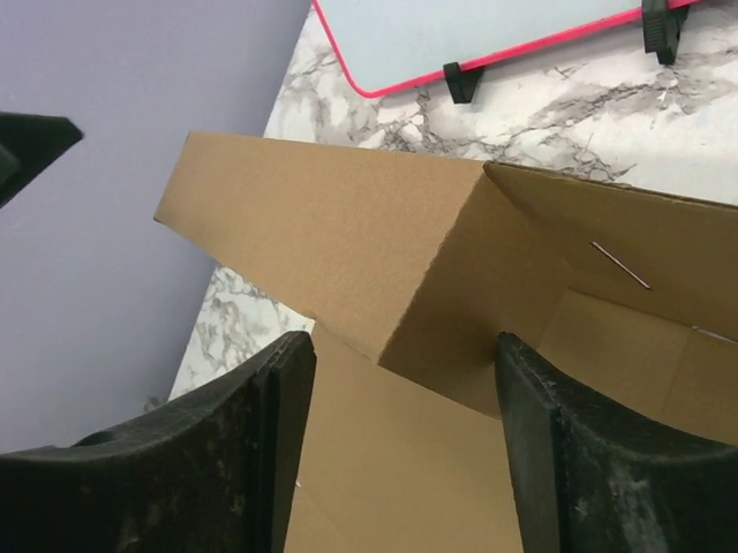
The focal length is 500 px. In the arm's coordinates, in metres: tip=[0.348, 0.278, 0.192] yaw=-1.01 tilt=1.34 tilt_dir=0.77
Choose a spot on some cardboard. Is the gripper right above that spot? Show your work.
Cardboard: at (337, 236)
Going straight down, the gripper lands at: (402, 342)
Offset right in the image ≈ -0.012 m
Offset up in the image ≈ 0.032 m
Image right, in the arm's axes = (cos(yaw), sin(yaw)) = (cos(-1.01), sin(-1.01)) = (0.532, -0.847)
Image up, in the arm's axes = (-sin(yaw), cos(yaw)) = (0.847, 0.532)
Move = offset right · image right + offset up · image up = -0.012 · (0.532, -0.847) + 0.032 · (0.847, 0.532) = (0.021, 0.027) m
Goal = tip + move = (0.348, 0.278) + (0.021, 0.027) = (0.369, 0.305) m
Length of the move = √(0.021² + 0.027²) = 0.034 m
Lined up (within 0.02 m)? 0.034 ≥ 0.02, so no
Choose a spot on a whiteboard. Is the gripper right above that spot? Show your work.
Whiteboard: at (394, 37)
Going straight down, the gripper lands at: (402, 342)
Offset right in the image ≈ -0.118 m
Offset up in the image ≈ 0.301 m
Image right, in the arm's axes = (cos(yaw), sin(yaw)) = (cos(-1.01), sin(-1.01)) = (0.532, -0.847)
Image up, in the arm's axes = (-sin(yaw), cos(yaw)) = (0.847, 0.532)
Move = offset right · image right + offset up · image up = -0.118 · (0.532, -0.847) + 0.301 · (0.847, 0.532) = (0.192, 0.260) m
Goal = tip + move = (0.348, 0.278) + (0.192, 0.260) = (0.540, 0.538) m
Length of the move = √(0.192² + 0.260²) = 0.323 m
Lined up (within 0.02 m)? 0.323 ≥ 0.02, so no
